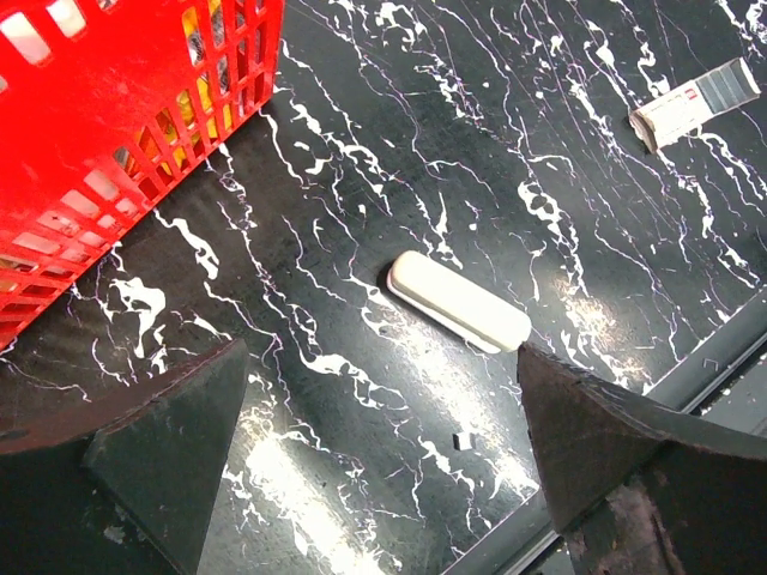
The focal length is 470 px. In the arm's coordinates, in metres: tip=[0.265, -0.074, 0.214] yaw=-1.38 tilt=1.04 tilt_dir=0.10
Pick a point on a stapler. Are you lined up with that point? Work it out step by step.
Stapler: pixel (459, 302)
Spot straight below the gripper: (340, 361)
Error right in the picture ≈ 0.077 m
Error up in the picture ≈ 0.041 m
Picture right, in the arm's axes = (cos(yaw), sin(yaw)) = (cos(-1.38), sin(-1.38)) = (0.190, -0.982)
Picture up, in the arm's axes = (-sin(yaw), cos(yaw)) = (0.982, 0.190)
Move = error right * picture right + error up * picture up = 0.077 * (0.190, -0.982) + 0.041 * (0.982, 0.190) = (0.055, -0.068) m
Target = tip + move = (0.265, -0.074) + (0.055, -0.068) = (0.320, -0.142) m
Distance to move = sqrt(0.055^2 + (-0.068)^2) = 0.087 m
Lined up (within 0.02 m)? 0.087 >= 0.02, so no
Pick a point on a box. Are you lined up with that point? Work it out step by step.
Box: pixel (695, 101)
Spot straight below the gripper: (340, 361)
Error right in the picture ≈ 0.311 m
Error up in the picture ≈ 0.235 m
Picture right, in the arm's axes = (cos(yaw), sin(yaw)) = (cos(-1.38), sin(-1.38)) = (0.190, -0.982)
Picture up, in the arm's axes = (-sin(yaw), cos(yaw)) = (0.982, 0.190)
Move = error right * picture right + error up * picture up = 0.311 * (0.190, -0.982) + 0.235 * (0.982, 0.190) = (0.290, -0.261) m
Target = tip + move = (0.265, -0.074) + (0.290, -0.261) = (0.555, -0.335) m
Distance to move = sqrt(0.290^2 + (-0.261)^2) = 0.390 m
Lined up (within 0.02 m)? 0.390 >= 0.02, so no
